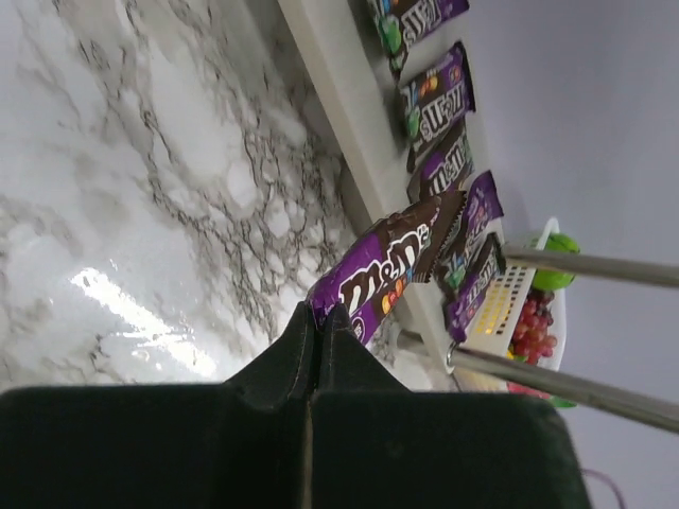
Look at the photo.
The spot at pixel 357,45 vs the spot at pixel 597,261, which is nearer the lens?
A) the spot at pixel 597,261
B) the spot at pixel 357,45

B) the spot at pixel 357,45

Camera-to-spot at pixel 358,205 range?
A) 1.299 m
B) 0.715 m
C) 0.394 m

C) 0.394 m

How far from the camera would you say the spot at pixel 560,384 is?
A) 1.203 m
B) 0.681 m
C) 0.385 m
D) 0.218 m

C) 0.385 m

